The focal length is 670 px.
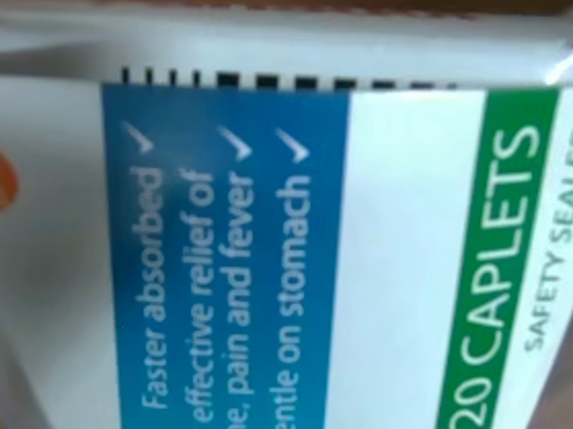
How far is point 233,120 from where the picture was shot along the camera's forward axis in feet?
0.151

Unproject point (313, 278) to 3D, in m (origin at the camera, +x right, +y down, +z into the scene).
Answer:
(0.002, 0.005, 0.051)

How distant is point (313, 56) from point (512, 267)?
0.073ft

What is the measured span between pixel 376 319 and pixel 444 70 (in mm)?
19

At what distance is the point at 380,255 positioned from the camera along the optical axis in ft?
0.165

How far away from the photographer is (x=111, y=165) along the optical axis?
0.047m

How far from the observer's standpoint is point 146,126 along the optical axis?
46mm

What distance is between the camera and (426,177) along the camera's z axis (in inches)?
1.90

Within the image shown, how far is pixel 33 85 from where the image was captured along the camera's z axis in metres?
0.045

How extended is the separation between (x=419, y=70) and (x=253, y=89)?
0.037 ft

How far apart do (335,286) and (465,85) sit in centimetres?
1.7

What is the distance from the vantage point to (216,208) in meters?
0.048

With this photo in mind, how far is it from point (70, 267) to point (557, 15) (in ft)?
1.034

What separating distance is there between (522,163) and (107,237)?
30mm

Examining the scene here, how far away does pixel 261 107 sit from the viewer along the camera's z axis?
0.046 metres

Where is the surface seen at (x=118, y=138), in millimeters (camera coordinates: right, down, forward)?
(-12, -5, 46)

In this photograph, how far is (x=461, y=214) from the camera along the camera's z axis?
0.050 metres

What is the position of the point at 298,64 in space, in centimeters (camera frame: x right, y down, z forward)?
(0.1, -1.0, 4.6)
